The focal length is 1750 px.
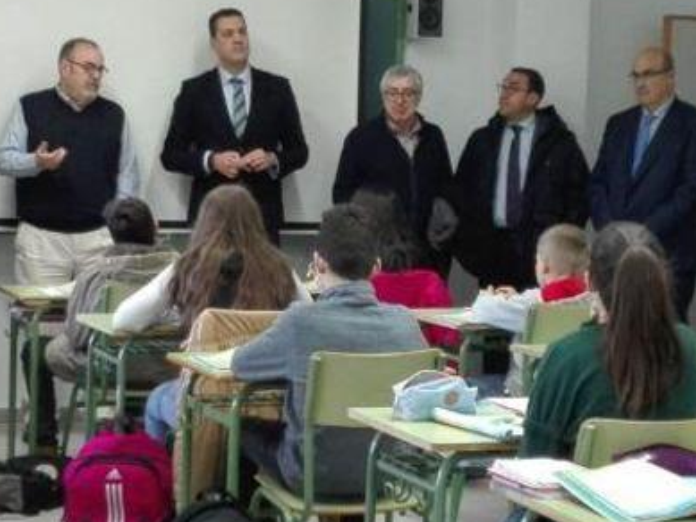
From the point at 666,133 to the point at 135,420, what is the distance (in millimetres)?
3264

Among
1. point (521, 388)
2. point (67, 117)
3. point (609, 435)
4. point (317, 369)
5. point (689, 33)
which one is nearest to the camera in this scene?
point (609, 435)

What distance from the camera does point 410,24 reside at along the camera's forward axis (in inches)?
350

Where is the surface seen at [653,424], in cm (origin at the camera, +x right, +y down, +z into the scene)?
(61, 33, 351)

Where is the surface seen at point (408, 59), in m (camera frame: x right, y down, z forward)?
(0.31, -1.03, 8.97)

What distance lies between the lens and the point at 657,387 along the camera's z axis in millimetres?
3783

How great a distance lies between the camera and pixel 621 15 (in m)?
9.38

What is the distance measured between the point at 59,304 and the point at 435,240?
90.1 inches

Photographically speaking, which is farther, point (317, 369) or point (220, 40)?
point (220, 40)

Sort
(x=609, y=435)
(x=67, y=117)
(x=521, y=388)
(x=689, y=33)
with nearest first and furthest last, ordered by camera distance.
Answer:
(x=609, y=435)
(x=521, y=388)
(x=67, y=117)
(x=689, y=33)

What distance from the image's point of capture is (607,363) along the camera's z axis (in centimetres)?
377

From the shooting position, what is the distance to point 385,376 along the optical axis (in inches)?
180

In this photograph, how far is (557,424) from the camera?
148 inches

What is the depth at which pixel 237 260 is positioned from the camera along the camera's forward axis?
5.47 m

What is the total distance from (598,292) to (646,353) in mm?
189

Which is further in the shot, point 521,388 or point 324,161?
point 324,161

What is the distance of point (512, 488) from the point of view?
10.8 ft

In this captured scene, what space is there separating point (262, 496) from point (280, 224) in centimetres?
342

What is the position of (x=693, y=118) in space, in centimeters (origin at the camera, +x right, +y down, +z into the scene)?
(163, -67, 828)

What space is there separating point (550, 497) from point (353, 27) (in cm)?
568

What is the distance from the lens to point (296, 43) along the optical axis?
28.2 ft

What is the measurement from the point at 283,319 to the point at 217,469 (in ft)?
2.53

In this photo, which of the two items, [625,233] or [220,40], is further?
[220,40]
